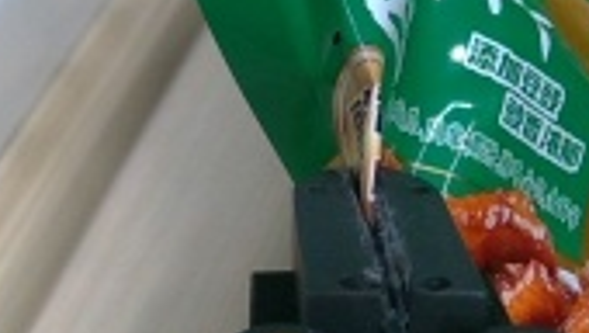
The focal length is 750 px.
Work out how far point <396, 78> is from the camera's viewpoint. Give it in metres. The camera is 0.123 m from point <396, 78>.
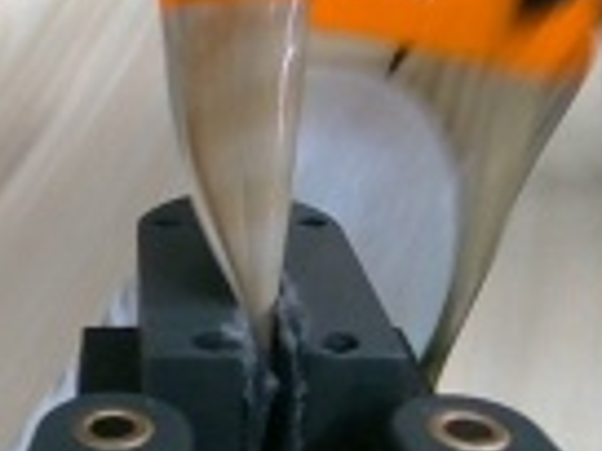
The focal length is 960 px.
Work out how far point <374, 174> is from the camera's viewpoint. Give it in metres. The camera is 0.168 m from point <374, 174>.
